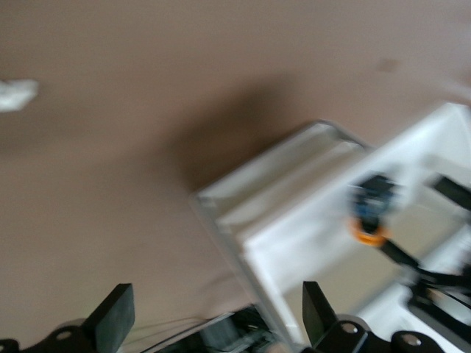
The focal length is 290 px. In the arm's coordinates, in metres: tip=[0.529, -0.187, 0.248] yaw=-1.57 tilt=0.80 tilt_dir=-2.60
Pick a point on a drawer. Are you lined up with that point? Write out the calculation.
Drawer: at (294, 183)
Where the gripper would land if lowered straight down: (123, 103)
Gap right in the picture ≈ 0.199 m
Gap up in the picture ≈ -0.149 m
Picture right, in the arm's axes = (cos(yaw), sin(yaw)) = (cos(-1.57), sin(-1.57)) = (0.001, -1.000)
Picture up, in the arm's axes = (-sin(yaw), cos(yaw)) = (1.000, 0.001)
Move = gap right × picture right + gap up × picture up = 0.199 × (0.001, -1.000) + (-0.149) × (1.000, 0.001) = (-0.149, -0.199) m
Goal = tip + move = (0.529, -0.187) + (-0.149, -0.199) = (0.380, -0.386) m
Distance to move = √((-0.149)² + (-0.199)²) = 0.249 m
Lined up (within 0.02 m)? 0.249 ≥ 0.02, so no
